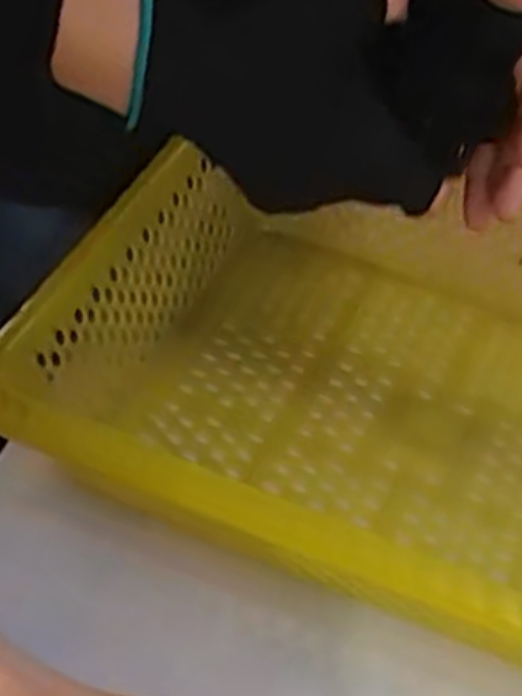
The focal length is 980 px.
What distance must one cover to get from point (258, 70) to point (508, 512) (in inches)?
9.04

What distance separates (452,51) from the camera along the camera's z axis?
38.8 cm

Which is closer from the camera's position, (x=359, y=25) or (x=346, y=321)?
(x=359, y=25)

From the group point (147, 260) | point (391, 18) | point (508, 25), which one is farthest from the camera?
point (147, 260)

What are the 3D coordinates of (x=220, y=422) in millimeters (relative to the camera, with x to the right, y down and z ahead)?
(-20, 38, 506)

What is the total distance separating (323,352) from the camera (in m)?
0.536

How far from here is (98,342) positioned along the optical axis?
500mm

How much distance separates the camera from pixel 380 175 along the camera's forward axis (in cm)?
41.4

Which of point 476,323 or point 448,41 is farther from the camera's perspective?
point 476,323

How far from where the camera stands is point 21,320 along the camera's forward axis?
0.435 metres

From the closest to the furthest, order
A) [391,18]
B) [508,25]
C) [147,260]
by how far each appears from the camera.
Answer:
[508,25] < [391,18] < [147,260]

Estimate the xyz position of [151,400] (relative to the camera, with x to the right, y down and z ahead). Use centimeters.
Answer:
(-5.6, 2.8, 52.0)

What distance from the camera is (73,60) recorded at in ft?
1.354

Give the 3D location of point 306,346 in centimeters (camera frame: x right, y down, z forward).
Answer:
(2.5, 0.0, 53.6)

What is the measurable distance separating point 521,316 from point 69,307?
0.796ft

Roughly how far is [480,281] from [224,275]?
14.6 centimetres

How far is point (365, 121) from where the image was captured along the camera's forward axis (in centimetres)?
41.1

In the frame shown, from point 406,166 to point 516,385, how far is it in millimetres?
156

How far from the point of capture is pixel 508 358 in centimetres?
53.0

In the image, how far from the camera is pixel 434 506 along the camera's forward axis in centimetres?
47.4

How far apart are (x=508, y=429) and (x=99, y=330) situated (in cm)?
21.0

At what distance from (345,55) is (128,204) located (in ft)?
0.464
